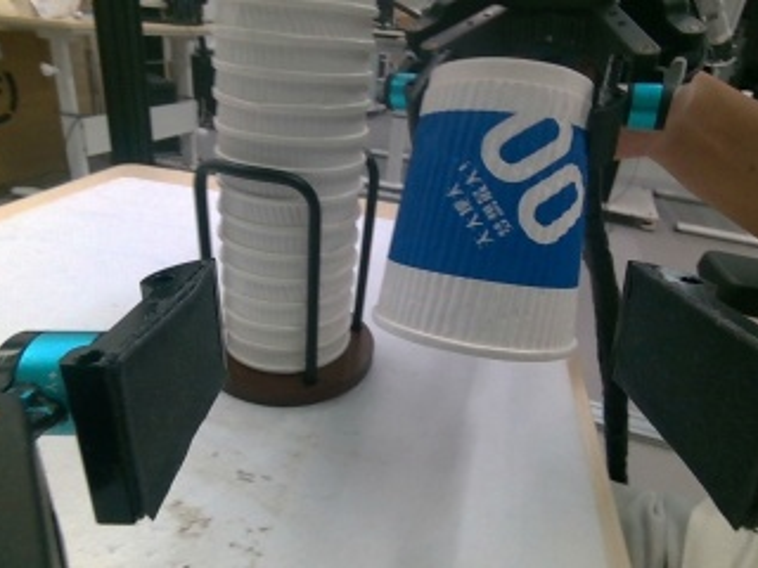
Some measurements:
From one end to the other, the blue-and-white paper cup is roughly 9.2 centimeters.
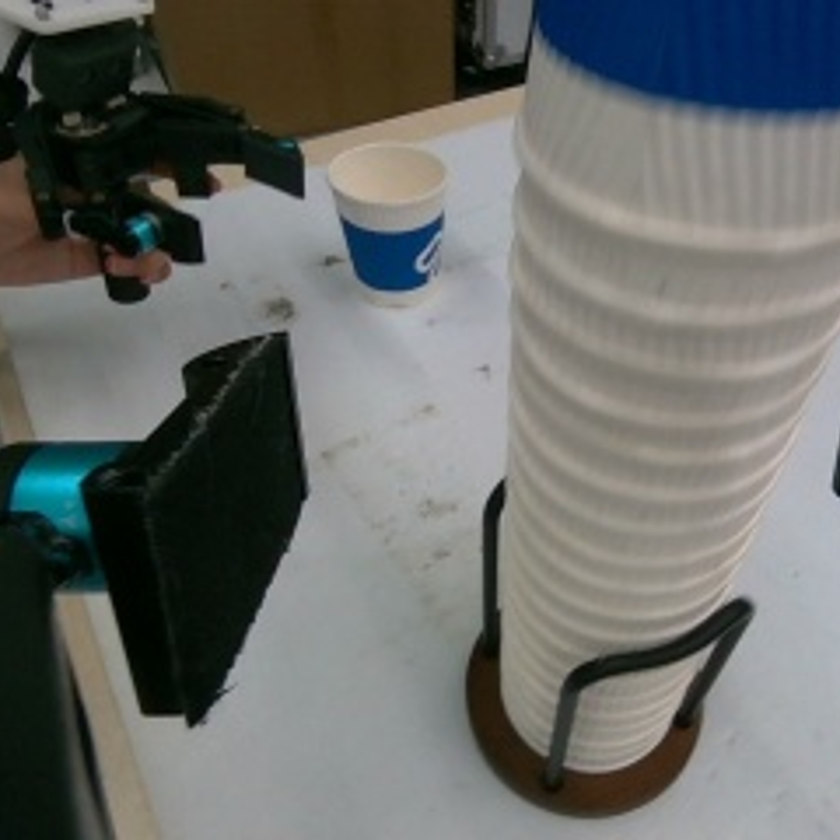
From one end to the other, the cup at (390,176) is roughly 10.6 centimeters.
